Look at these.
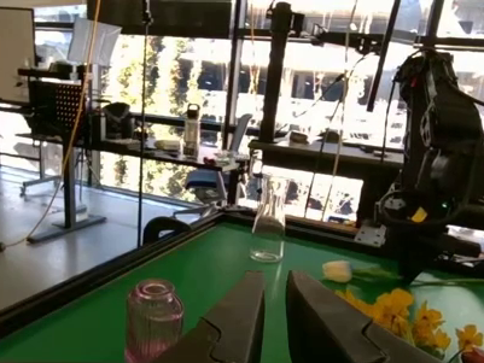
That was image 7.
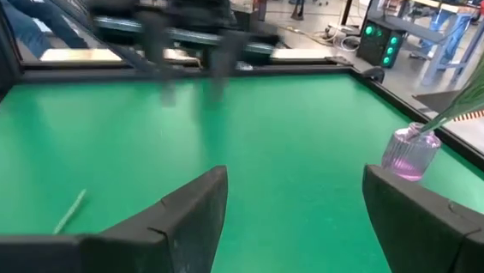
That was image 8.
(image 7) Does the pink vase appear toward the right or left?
left
